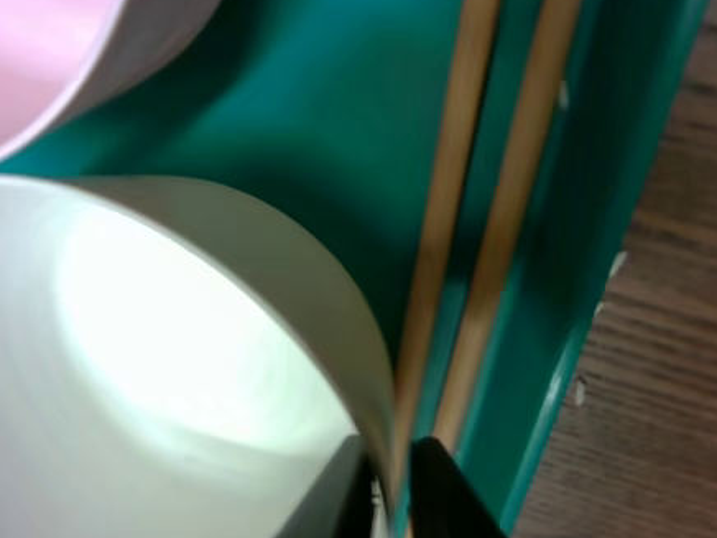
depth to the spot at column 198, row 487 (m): 0.155
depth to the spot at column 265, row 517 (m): 0.148
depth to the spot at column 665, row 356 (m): 0.116
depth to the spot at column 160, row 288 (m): 0.140
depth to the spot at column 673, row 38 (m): 0.079
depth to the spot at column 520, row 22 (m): 0.097
